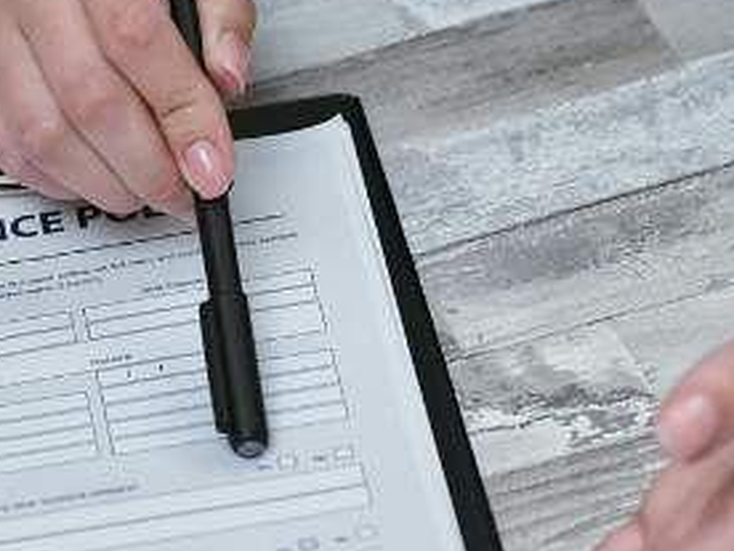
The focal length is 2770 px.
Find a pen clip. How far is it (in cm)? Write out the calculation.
Pixel: (214, 368)
Edges: (203, 302), (224, 432)
Size in the image = √((224 − 203)² + (432 − 302)²) = 132 px
Actual size ≈ 3.2 cm
Distance from the camera = focal length × actual size / size in the image = 2770 × 3.2 / 132 = 67.2 cm
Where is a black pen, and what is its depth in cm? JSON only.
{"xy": [214, 235], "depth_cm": 70.0}
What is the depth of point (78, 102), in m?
0.714
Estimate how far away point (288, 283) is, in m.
0.713
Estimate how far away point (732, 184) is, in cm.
73.6
